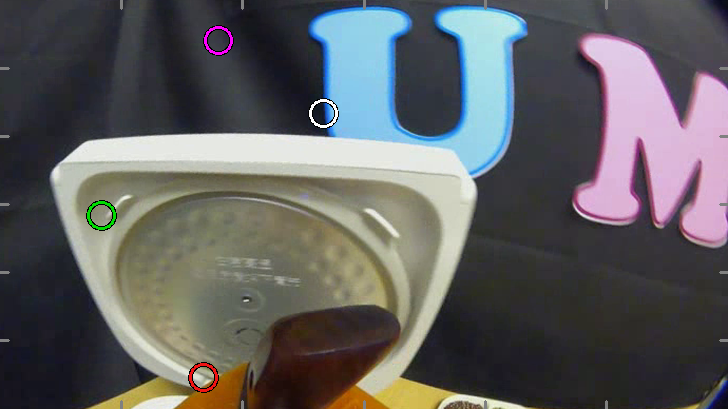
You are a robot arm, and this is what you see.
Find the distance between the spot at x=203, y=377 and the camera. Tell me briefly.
Its depth is about 8.3 inches.
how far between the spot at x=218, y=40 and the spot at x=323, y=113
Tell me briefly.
Just about 9.3 inches.
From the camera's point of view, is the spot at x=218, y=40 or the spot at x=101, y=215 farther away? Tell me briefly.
The spot at x=218, y=40 is deeper.
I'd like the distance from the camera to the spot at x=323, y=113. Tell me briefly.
About 19.6 inches.
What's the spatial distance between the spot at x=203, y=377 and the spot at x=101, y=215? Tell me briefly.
About 6.4 inches.
